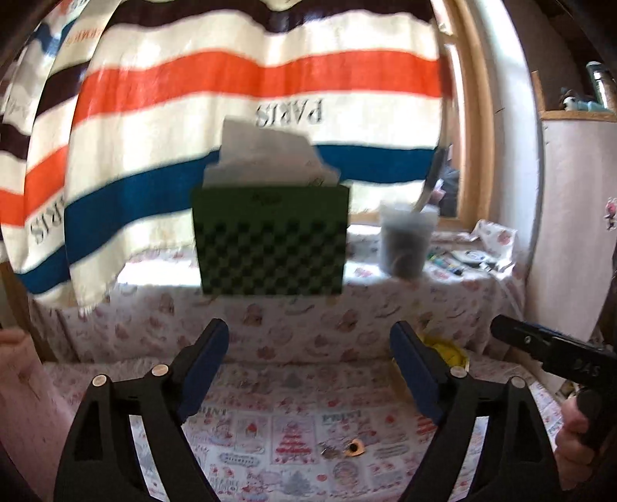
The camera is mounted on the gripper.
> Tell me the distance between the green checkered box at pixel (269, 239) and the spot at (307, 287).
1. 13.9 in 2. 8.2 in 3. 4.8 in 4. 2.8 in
4. 2.8 in
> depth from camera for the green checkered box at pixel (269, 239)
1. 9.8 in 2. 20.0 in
1. 9.8 in
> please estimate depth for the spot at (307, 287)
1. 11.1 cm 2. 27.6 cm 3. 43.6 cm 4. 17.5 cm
2. 27.6 cm
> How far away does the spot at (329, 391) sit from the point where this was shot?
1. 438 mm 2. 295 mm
2. 295 mm
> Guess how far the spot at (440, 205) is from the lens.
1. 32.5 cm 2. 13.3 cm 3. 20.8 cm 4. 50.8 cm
4. 50.8 cm
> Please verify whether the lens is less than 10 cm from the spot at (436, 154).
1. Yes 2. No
2. No
